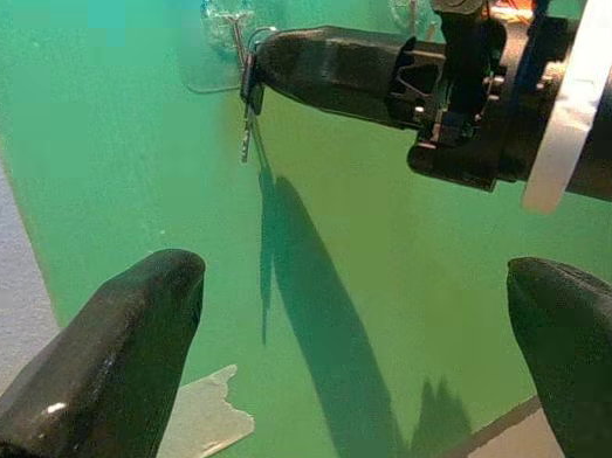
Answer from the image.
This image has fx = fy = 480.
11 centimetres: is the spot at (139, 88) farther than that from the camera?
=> Yes.
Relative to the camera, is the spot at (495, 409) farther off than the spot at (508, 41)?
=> Yes.
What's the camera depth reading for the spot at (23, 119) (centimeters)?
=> About 17.9 centimetres.
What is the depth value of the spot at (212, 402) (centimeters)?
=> About 24.1 centimetres.
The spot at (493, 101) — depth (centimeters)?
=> About 12.8 centimetres.
